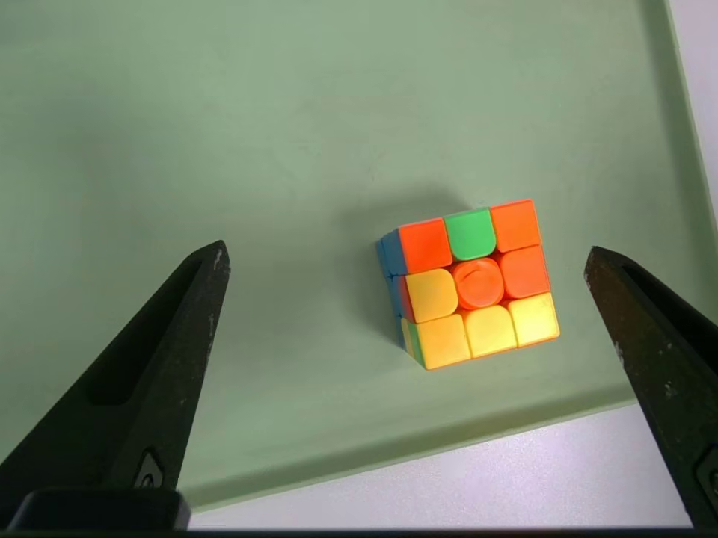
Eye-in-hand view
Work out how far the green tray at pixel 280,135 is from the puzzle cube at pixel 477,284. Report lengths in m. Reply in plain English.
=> Between the green tray at pixel 280,135 and the puzzle cube at pixel 477,284, the distance is 0.120 metres.
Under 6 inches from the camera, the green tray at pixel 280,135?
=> No
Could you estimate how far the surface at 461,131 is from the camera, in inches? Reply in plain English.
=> The depth of the surface at 461,131 is 9.5 inches.
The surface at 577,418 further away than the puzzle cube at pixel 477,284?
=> Yes
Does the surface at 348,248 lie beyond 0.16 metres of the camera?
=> Yes
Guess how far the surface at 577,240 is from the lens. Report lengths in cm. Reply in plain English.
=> The surface at 577,240 is at a depth of 24.4 centimetres.
